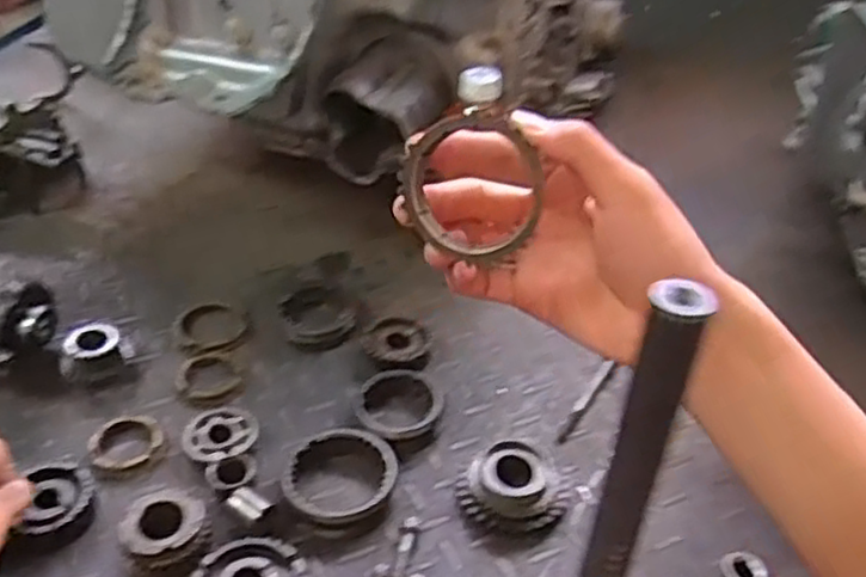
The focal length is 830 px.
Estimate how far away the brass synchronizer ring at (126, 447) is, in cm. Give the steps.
Opposite edges: (88, 443), (164, 443)
True size ≈ 5.7 cm
Apparent size = 164 - 88 = 76 px
Depth = focal length × true size / apparent size = 830 × 5.7 / 76 = 62.2 cm
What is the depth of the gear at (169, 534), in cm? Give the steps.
Opposite edges: (116, 532), (210, 532)
True size ≈ 6.2 cm
Apparent size = 210 - 116 = 94 px
Depth = focal length × true size / apparent size = 830 × 6.2 / 94 = 54.7 cm
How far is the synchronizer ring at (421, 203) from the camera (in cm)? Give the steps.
Opposite edges: (478, 110), (478, 266)
True size ≈ 6.7 cm
Apparent size = 266 - 110 = 156 px
Depth = focal length × true size / apparent size = 830 × 6.7 / 156 = 35.6 cm
